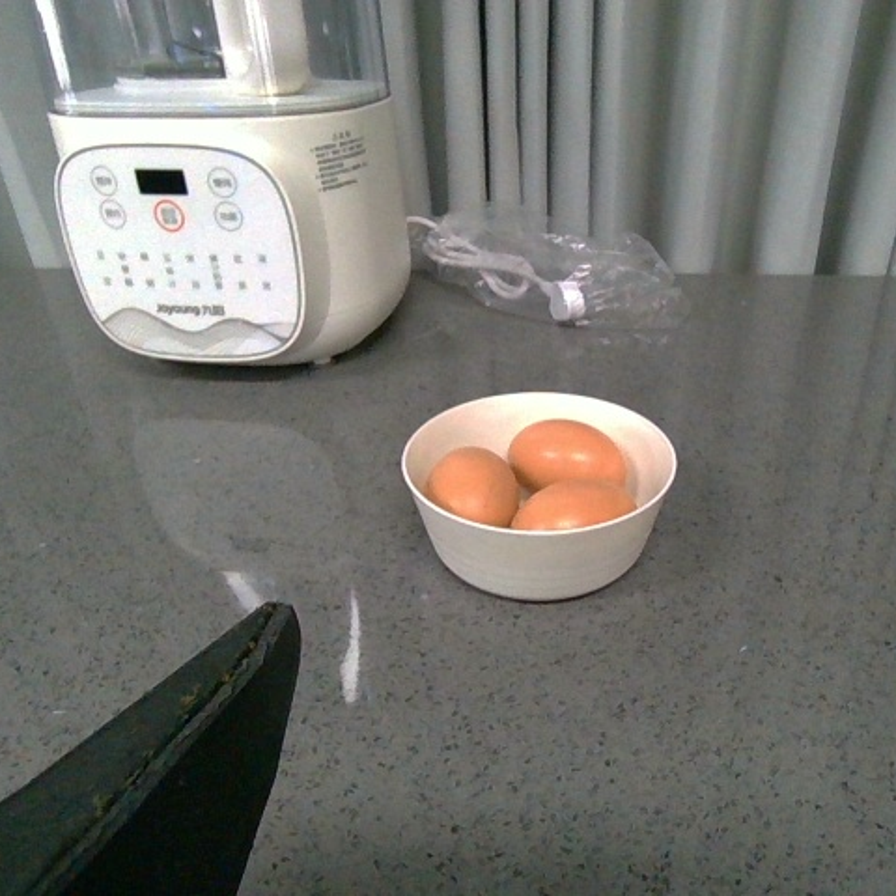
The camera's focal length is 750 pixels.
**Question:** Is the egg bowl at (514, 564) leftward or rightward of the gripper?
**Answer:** left

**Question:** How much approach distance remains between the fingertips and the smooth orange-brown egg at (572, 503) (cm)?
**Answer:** 17 cm

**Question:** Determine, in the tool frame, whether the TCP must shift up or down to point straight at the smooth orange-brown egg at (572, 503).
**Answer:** down

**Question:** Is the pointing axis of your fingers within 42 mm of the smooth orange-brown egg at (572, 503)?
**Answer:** no

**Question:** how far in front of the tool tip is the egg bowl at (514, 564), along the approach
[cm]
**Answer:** 15 cm

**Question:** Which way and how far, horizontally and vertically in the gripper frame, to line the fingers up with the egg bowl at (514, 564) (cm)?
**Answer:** 1 cm left, 11 cm down

